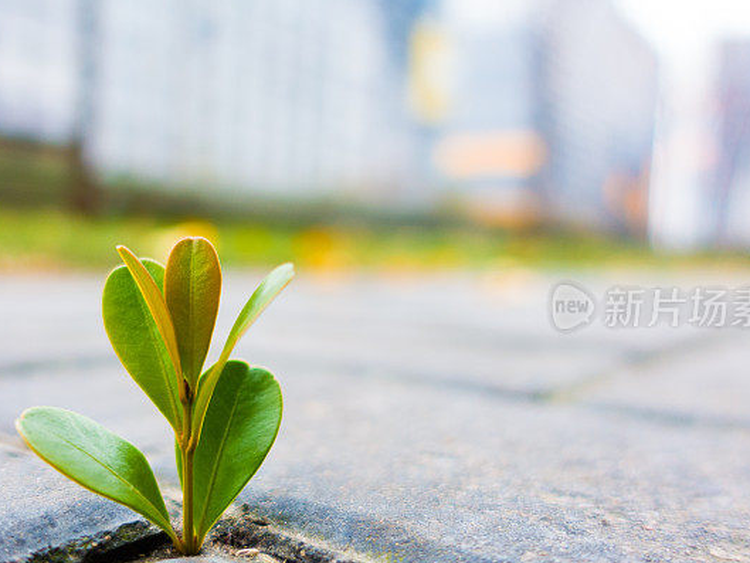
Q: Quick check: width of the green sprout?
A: Approx. 0.033 m
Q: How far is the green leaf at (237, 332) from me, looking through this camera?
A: Approx. 0.110 m
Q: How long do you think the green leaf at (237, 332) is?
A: Approx. 0.023 m
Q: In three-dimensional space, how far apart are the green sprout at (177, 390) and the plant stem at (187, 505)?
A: Approx. 0.015 m
